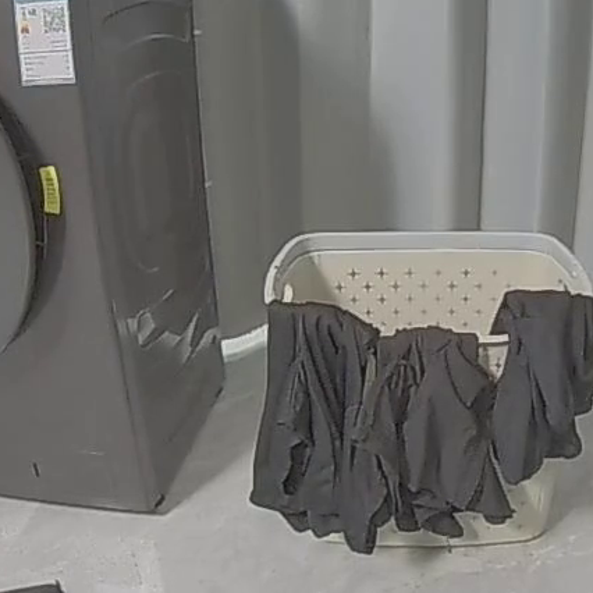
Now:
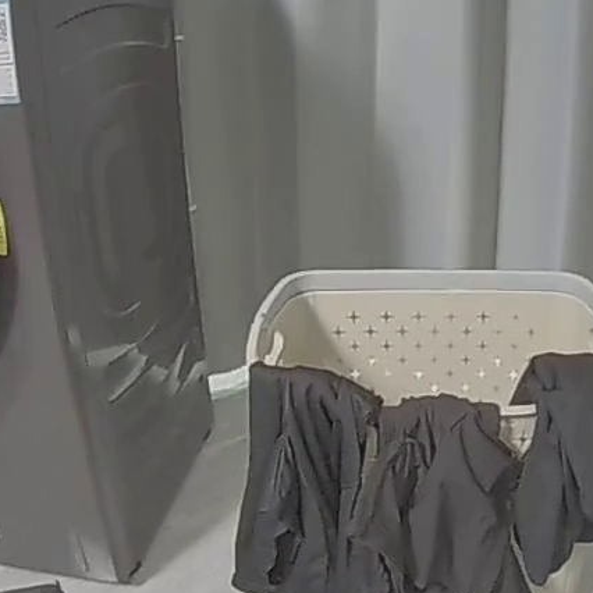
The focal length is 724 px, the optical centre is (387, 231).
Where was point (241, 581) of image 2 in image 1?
[258, 495]
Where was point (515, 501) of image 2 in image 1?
[493, 417]
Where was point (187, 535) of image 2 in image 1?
[204, 474]
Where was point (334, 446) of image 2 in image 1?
[339, 368]
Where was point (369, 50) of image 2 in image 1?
[364, 44]
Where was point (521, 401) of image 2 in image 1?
[496, 332]
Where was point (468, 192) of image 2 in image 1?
[453, 170]
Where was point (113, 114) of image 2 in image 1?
[145, 97]
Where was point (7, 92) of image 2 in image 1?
[64, 75]
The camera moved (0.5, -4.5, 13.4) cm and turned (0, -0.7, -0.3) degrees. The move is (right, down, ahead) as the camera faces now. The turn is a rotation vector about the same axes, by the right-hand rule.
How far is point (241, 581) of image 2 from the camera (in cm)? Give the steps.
In image 1: (258, 495)
Lens distortion: too large to triangulate
Depth ≈ 70.6 cm
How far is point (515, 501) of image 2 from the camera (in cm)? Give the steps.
In image 1: (493, 417)
Lens distortion: too large to triangulate
Depth ≈ 63.2 cm
